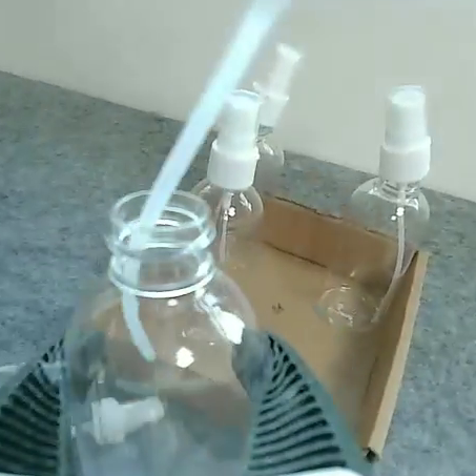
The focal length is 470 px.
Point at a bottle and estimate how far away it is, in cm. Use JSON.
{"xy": [389, 207], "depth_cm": 24.5}
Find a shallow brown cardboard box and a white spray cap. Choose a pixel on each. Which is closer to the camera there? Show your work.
Shallow brown cardboard box: at (282, 276), depth ≈ 32.4 cm
White spray cap: at (406, 149), depth ≈ 22.1 cm
Depths: 22.1 < 32.4
Closer to the camera: white spray cap
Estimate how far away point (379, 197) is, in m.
0.24
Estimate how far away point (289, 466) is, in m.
0.08
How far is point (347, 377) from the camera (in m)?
0.27
